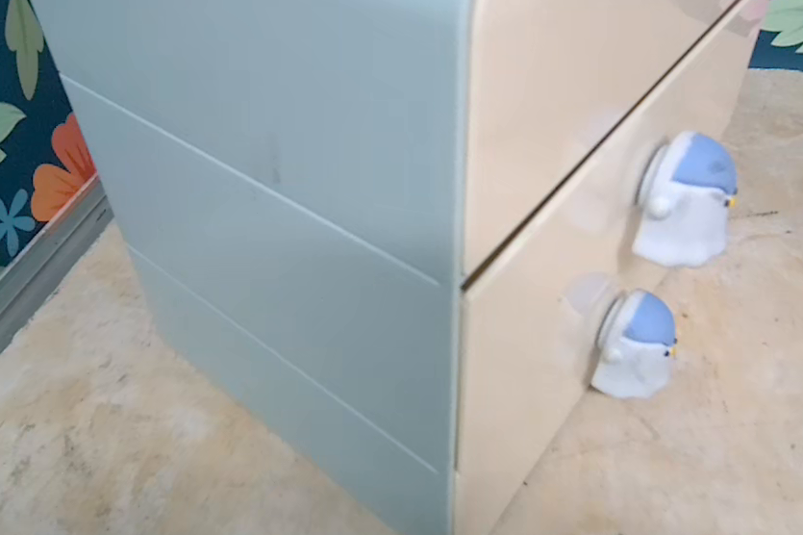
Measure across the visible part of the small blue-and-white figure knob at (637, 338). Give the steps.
Real span: about 3.2 cm
Opposite edges: (628, 397), (645, 292)
Span in the image = sqrt((645 - 628)^2 + (397 - 292)^2) = 106 px
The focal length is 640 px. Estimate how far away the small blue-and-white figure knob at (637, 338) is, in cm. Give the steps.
Depth = focal length * real span / span in the image = 640 * 3.2 / 106 = 19.3 cm
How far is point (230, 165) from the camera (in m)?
0.14
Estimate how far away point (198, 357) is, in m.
0.23
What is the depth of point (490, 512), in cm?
18.0
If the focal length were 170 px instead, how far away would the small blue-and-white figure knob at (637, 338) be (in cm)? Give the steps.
Depth = focal length * real span / span in the image = 170 * 3.2 / 106 = 5.1 cm
